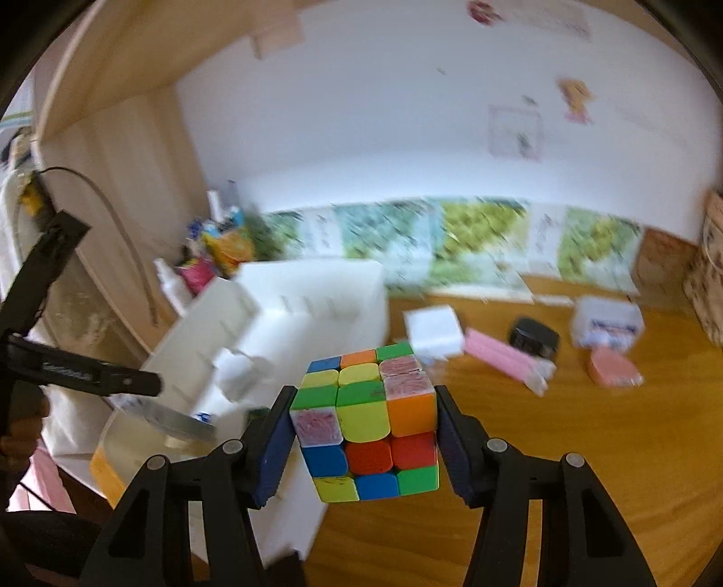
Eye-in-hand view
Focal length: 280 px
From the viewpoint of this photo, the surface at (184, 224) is 17 inches away.
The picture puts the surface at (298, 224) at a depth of 19 inches.
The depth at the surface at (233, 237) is 17 inches.
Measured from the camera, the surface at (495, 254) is 16 inches away.
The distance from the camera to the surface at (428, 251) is 17 inches.
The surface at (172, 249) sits 16 inches from the camera.
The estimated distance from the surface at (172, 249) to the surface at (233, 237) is 5 inches.
